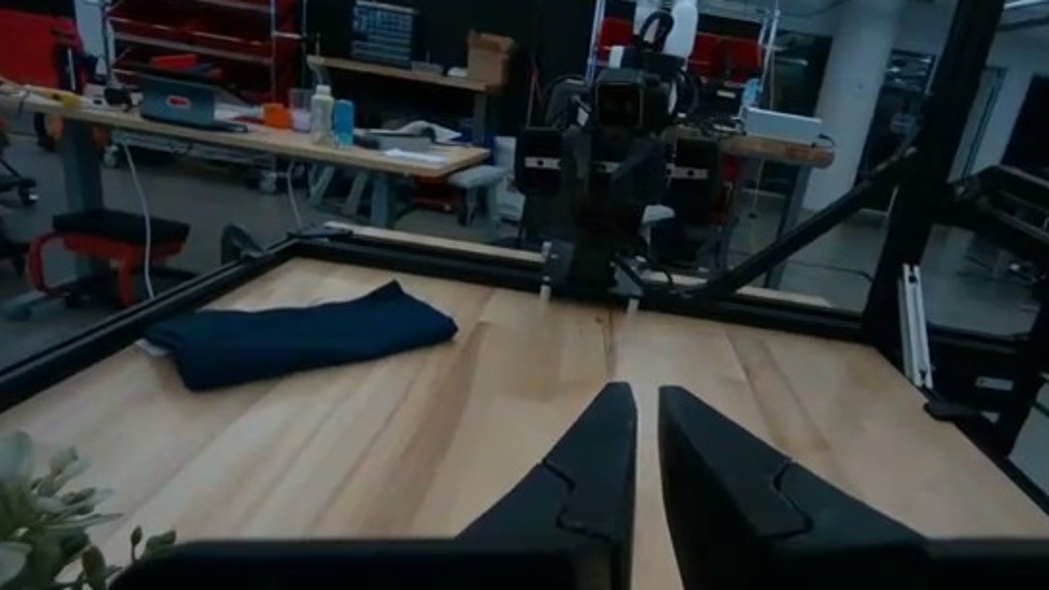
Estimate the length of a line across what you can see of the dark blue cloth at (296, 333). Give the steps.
Physical size ~ 22.8 cm
Edge pixels: (172, 357), (432, 308)
Size in pixels = sqrt((432 - 172)**2 + (357 - 308)**2) = 265 px
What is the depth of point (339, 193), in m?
3.449
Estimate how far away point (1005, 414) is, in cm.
79.6
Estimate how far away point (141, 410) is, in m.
0.416
